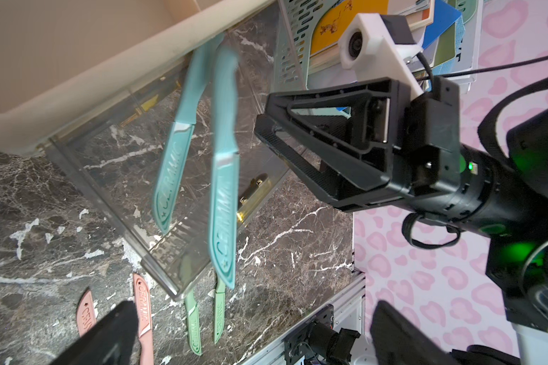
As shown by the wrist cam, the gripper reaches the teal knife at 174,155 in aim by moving up.
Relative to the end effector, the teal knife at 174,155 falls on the left.
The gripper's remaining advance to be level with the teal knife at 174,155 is 4.5 in.
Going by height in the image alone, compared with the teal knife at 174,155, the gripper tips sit lower.
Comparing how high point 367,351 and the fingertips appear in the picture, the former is lower.
